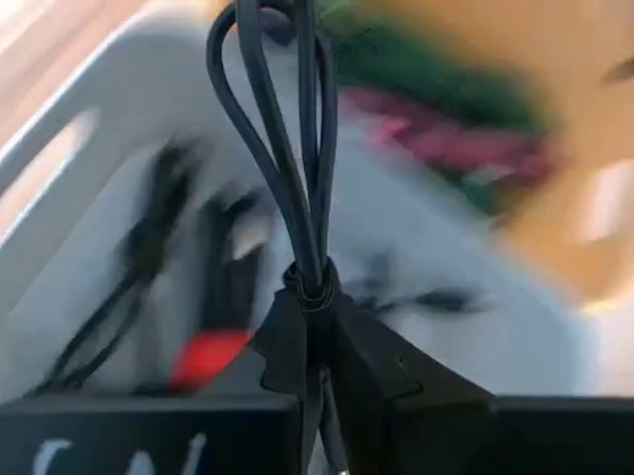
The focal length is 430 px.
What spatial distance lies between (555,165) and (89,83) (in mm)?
241

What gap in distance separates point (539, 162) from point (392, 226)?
13.1 centimetres

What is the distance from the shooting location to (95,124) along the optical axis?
0.428 ft

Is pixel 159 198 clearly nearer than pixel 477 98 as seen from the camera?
Yes

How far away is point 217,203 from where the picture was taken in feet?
0.586

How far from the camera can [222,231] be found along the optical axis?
0.173 m

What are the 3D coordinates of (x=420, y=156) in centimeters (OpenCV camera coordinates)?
(4.9, -3.9, 21.0)

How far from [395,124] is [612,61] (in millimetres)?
121

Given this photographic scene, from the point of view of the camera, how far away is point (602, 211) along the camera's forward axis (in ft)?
0.706

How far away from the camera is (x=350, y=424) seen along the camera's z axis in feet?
0.265

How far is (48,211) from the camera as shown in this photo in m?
0.136

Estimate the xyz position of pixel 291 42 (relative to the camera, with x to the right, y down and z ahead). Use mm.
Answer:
(-12, -88, 192)

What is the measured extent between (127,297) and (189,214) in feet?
0.138

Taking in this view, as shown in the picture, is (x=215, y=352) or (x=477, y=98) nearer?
(x=215, y=352)

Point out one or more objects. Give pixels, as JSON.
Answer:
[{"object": "bundled black USB cable", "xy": [283, 145]}]

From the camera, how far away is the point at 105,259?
0.172 metres

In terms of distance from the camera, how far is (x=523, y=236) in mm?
242

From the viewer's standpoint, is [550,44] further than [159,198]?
Yes
